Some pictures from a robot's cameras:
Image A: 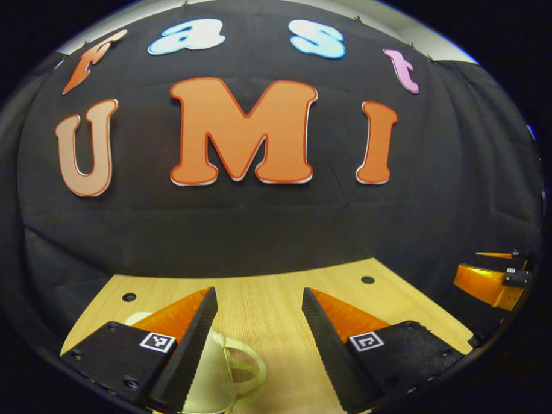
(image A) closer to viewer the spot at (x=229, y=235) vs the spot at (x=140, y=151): The spot at (x=140, y=151).
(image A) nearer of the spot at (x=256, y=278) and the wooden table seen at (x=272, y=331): The wooden table seen at (x=272, y=331).
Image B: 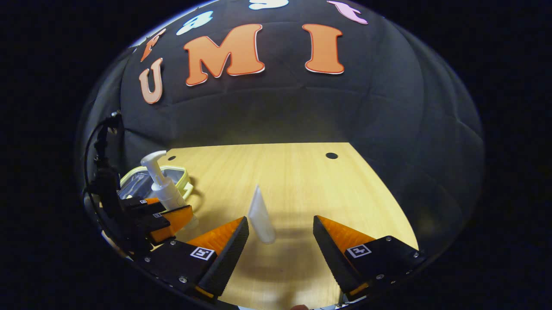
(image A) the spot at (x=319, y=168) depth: 51.9cm.
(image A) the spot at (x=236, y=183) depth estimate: 48.2cm.
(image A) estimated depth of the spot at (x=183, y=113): 36.6cm.
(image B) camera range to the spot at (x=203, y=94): 49.0cm.
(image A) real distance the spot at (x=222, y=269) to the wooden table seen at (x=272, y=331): 29.1cm.
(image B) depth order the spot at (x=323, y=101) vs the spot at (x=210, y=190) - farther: The spot at (x=323, y=101).
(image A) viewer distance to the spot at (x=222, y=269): 61.0cm.
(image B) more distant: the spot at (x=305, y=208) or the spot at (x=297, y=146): The spot at (x=297, y=146).
